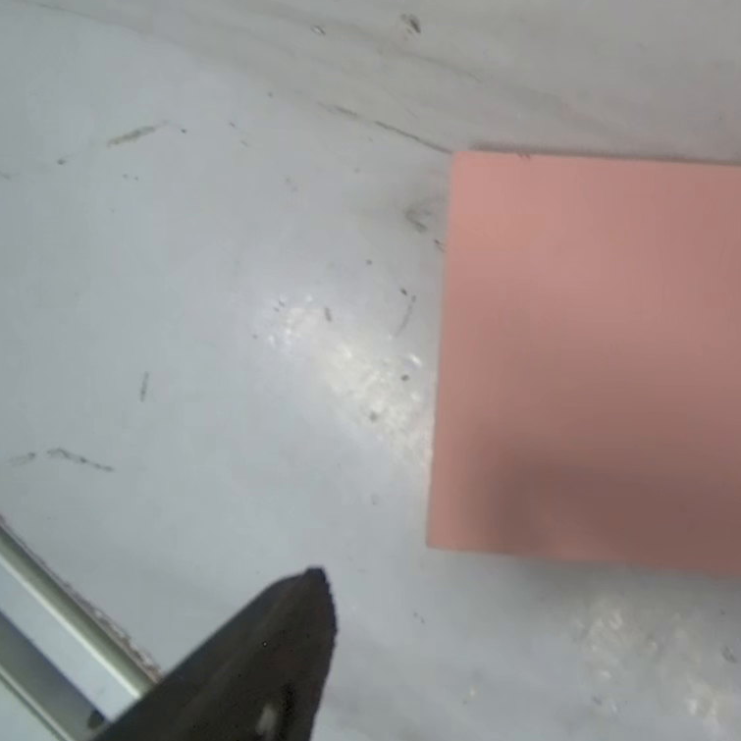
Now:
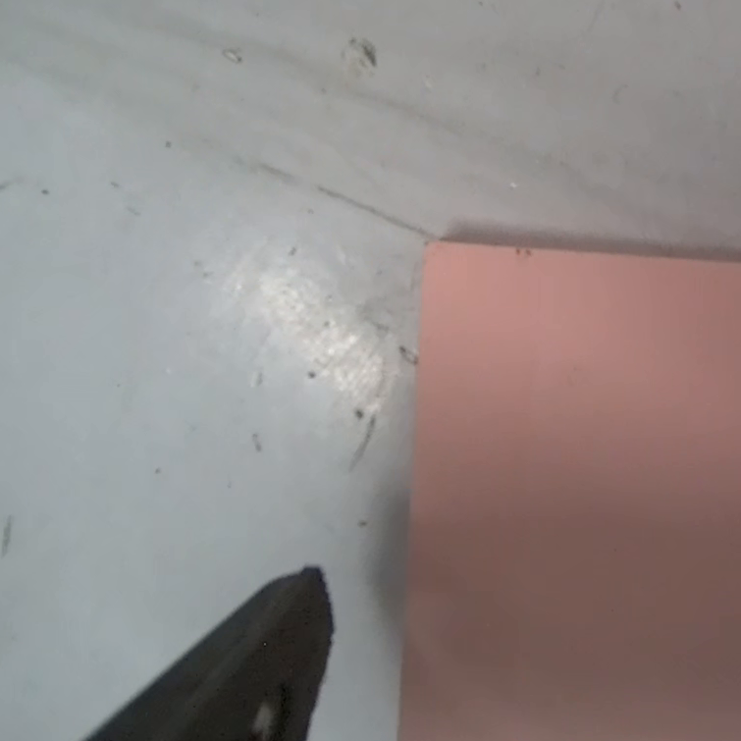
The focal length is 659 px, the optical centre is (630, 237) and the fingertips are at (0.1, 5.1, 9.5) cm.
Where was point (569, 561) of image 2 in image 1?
[560, 399]
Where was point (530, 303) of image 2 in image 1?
[531, 197]
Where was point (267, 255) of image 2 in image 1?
[338, 173]
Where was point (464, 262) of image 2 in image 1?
[482, 164]
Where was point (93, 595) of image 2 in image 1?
[204, 434]
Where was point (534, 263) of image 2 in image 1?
[533, 165]
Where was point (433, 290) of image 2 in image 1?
[458, 188]
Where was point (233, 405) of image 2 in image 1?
[311, 286]
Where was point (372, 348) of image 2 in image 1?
[413, 241]
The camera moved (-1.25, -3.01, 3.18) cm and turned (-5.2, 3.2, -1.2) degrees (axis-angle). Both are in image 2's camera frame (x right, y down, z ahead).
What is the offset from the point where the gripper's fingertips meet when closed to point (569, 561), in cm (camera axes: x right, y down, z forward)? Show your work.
Match in image 1: (560, 399)
Lens distortion: small
With the camera's turn undone = (560, 399) rotated by (5.2, -3.2, 1.2) degrees = (521, 336)
Parallax in y = 336 - 561 = -225 px
Pixels from centre = 336 - 237 = 99 px
Depth = (focal length * move down - pixels from centre * move ahead) / parallax = (659 * (-3.01) - 99 * 3.18) / (-225) = (-1983.59 - 314.82) / (-225) = -2298.41 / (-225) = 10.2 cm
Right of the camera ~ -0.9 cm
Down from the camera ~ 4.7 cm
Offset = (right, down, depth) - fingertips = (-0.9, 4.7, 10.2) - (0.1, 5.1, 9.5) = (-1.0, -0.4, 0.7) cm
Between the fingers? maybe
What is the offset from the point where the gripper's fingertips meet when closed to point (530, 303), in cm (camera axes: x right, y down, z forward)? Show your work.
Match in image 1: (531, 197)
Lens distortion: small
With the camera's turn undone = (531, 197) rotated by (5.2, -3.2, 1.2) degrees = (493, 133)
Parallax in y = 133 - 303 = -170 px
Pixels from centre = 133 - 237 = -104 px
Depth = (focal length * move down - pixels from centre * move ahead) / parallax = (659 * (-3.01) - (-104) * 3.18) / (-170) = (-1983.59 - (-330.72)) / (-170) = -1652.87 / (-170) = 9.7 cm
Right of the camera = (x - centre x) * depth / focal length = (530 - 630) * 9.7 / 659 = -1.5 cm
Down from the camera = (y - centre y) * depth / focal length = (303 - 237) * 9.7 / 659 = 1.0 cm
Offset = (right, down, depth) - fingertips = (-1.5, 1.0, 9.7) - (0.1, 5.1, 9.5) = (-1.6, -4.1, 0.2) cm
Between the fingers? no
